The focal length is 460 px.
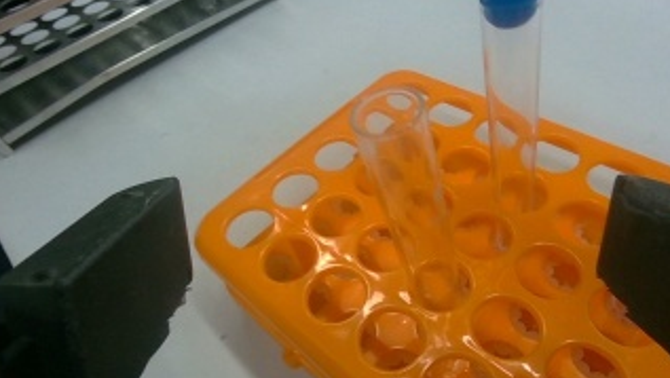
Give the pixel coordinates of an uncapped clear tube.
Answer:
[404,191]

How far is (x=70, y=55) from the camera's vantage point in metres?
0.315

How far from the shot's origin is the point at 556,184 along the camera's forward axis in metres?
0.151

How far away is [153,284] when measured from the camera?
8.0 centimetres

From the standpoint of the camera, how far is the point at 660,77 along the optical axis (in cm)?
24.7

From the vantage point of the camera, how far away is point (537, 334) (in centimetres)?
12.2

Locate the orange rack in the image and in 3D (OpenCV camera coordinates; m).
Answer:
(337, 296), at (0.001, 0.034, 0.143)

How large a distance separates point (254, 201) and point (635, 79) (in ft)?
0.731

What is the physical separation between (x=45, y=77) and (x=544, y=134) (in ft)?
1.060

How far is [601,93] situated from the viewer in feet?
0.810

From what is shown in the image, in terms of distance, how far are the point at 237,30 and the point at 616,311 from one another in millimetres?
336

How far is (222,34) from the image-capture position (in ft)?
1.227

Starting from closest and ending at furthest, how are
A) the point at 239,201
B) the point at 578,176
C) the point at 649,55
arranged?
the point at 578,176, the point at 239,201, the point at 649,55

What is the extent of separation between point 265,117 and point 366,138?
0.210m

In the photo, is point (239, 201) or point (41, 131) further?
point (41, 131)

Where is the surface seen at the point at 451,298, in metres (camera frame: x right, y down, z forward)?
(0.034, 0.032, 0.131)

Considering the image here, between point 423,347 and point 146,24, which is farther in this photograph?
point 146,24

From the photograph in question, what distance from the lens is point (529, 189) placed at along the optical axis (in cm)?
14.7

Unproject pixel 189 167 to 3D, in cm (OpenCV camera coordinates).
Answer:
(-8.4, -1.2, 27.1)
